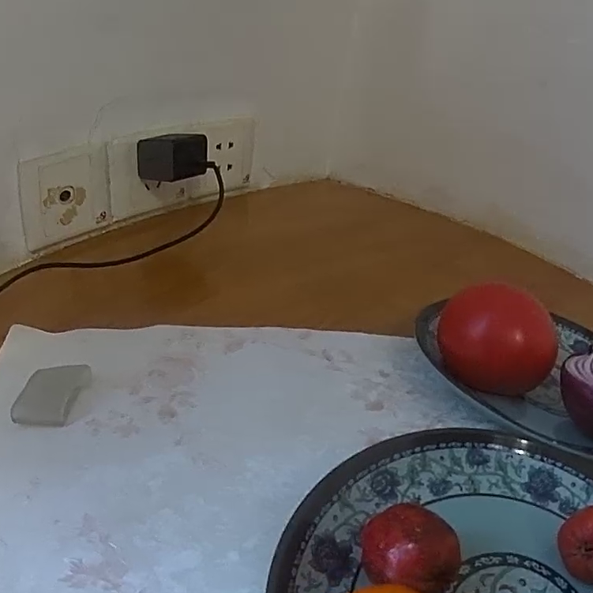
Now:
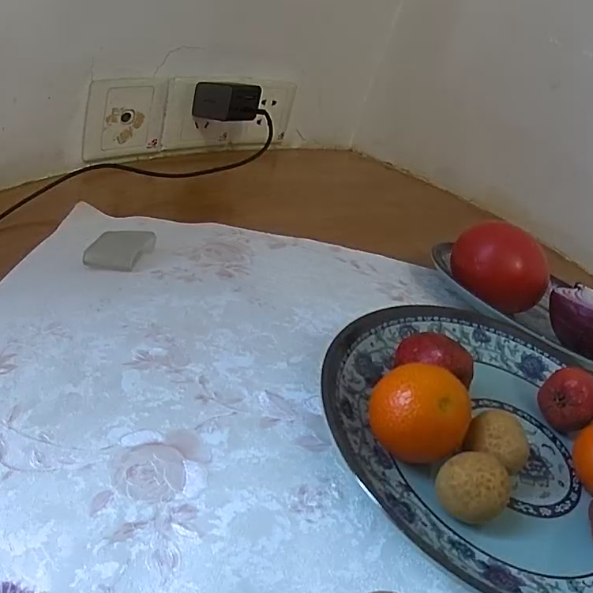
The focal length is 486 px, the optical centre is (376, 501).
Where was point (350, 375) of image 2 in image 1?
[308, 579]
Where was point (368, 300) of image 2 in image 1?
[339, 421]
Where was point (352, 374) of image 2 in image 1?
[310, 577]
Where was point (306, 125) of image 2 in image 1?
[272, 161]
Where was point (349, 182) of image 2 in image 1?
[324, 226]
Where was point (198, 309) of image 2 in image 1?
[135, 482]
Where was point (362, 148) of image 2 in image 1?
[340, 175]
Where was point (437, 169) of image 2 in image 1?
[424, 190]
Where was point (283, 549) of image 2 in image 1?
out of view
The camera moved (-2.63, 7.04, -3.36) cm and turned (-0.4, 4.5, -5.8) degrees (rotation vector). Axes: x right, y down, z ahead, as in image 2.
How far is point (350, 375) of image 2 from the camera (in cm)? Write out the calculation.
In image 1: (308, 579)
Lens distortion: small
Corrected for the turn = (308, 579) rotated by (0.4, -4.5, 5.8) degrees = (261, 567)
Parallax in y = 567 - 375 = 192 px
Pixels from centre = 567 - 501 = 66 px
Depth = (focal length · move down - pixels from centre · move ahead) / parallax = (486 · 7.04 - 66 · (-3.36)) / 192 = (3421.44 - (-221.76)) / 192 = 3643.2 / 192 = 19.0 cm
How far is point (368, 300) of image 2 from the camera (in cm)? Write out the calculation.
In image 1: (339, 421)
Lens distortion: too large to triangulate
Depth ≈ 25.4 cm
